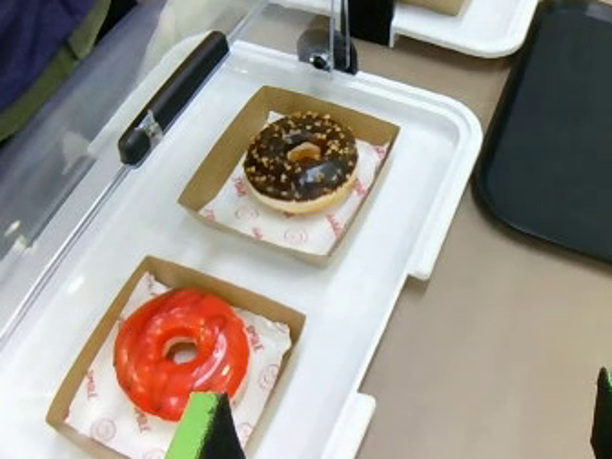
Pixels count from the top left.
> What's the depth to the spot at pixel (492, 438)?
~0.419 meters.
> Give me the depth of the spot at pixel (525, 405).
~0.430 meters.
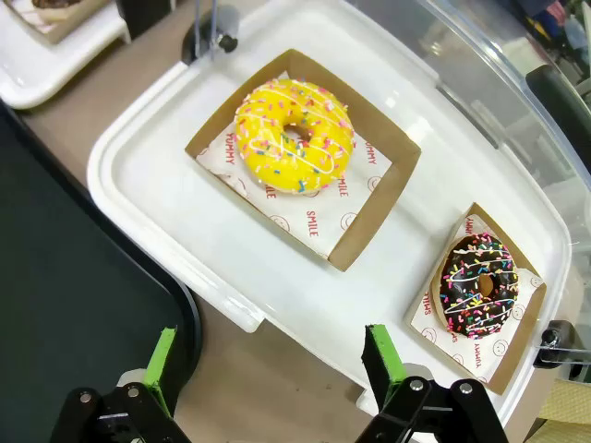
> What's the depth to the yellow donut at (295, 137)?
~0.251 meters.
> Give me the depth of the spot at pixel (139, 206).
~0.228 meters.
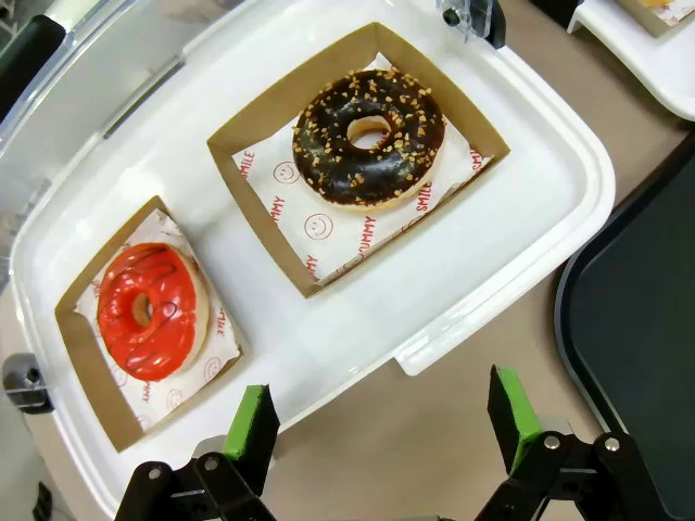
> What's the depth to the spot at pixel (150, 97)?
~0.287 meters.
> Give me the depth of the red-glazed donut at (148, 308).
~0.247 meters.
